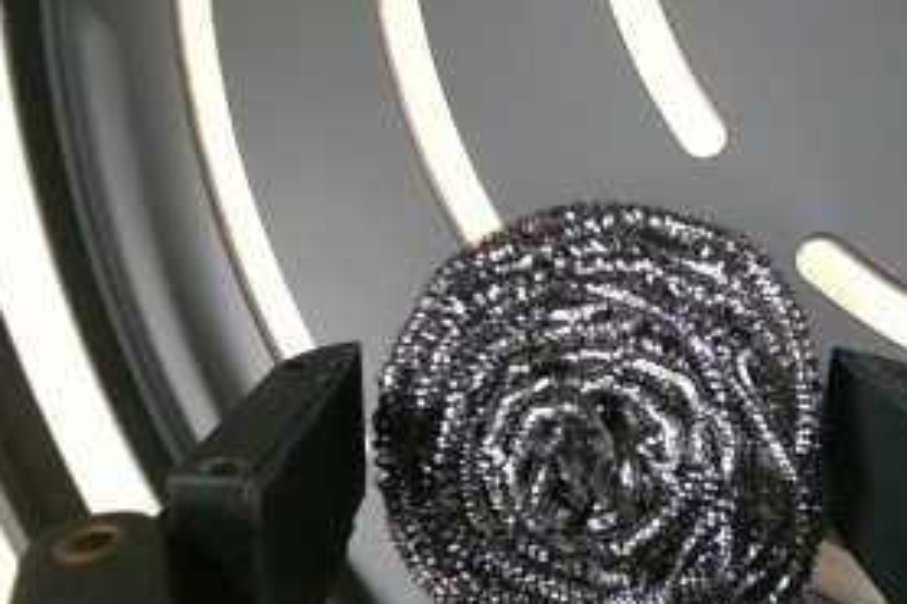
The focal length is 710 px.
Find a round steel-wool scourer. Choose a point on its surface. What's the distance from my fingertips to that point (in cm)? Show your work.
Where the fingertips would meet: pixel (577, 377), depth ≈ 11.2 cm
Round steel-wool scourer: pixel (595, 422), depth ≈ 7.3 cm
Ahead = object depth − fingertip depth = 7.3 − 11.2 = -3.9 cm
Right of the fingertips ≈ -0.1 cm
Down from the fingertips ≈ 0.2 cm
Straight-line distance = √(ahead² + right² + down²) = √((-3.9)² + (-0.1)² + 0.2²) = 3.9 cm
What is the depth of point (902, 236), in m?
0.11
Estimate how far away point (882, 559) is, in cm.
7.8
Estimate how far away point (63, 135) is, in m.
0.14
